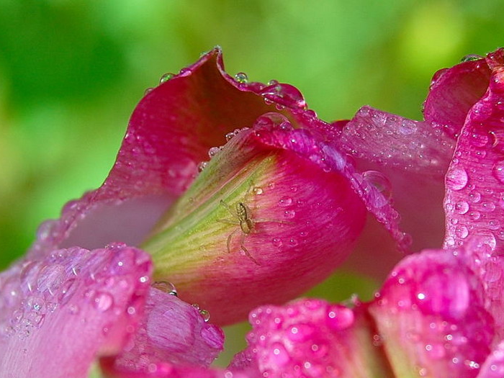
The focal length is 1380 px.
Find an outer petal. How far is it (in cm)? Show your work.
Pixel: (181, 152)
Edge pixels: (37, 232), (305, 106)
Span in pixels = √((305 − 37)² + (232 − 106)²) = 296 px
Actual span ≈ 3.1 cm
Distance from the camera = focal length × actual span ÷ span in pixels = 1380 × 3.1 ÷ 296 = 14.5 cm
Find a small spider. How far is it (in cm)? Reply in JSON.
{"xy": [243, 222], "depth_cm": 13.3}
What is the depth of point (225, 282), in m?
0.14
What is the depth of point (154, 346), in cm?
12.5
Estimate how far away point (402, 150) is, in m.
0.14
